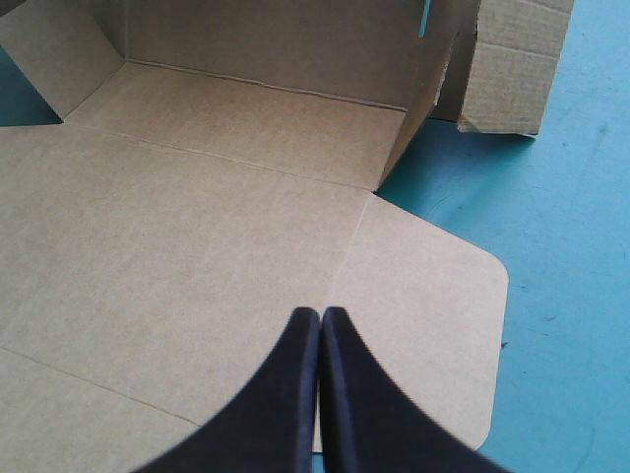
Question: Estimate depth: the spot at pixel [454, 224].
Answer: Around 0.328 m.

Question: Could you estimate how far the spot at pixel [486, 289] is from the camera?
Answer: It's 0.294 m away.

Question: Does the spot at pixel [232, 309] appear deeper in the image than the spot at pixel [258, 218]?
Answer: no

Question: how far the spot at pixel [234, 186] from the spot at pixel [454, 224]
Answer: About 0.157 m apart.

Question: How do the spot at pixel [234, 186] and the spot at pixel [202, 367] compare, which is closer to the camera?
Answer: That would be the spot at pixel [202, 367].

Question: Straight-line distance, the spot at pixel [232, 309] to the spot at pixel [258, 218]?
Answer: About 0.071 m.

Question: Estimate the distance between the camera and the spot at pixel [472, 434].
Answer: 0.242 m from the camera.

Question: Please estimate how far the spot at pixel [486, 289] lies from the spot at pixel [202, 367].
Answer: roughly 0.172 m

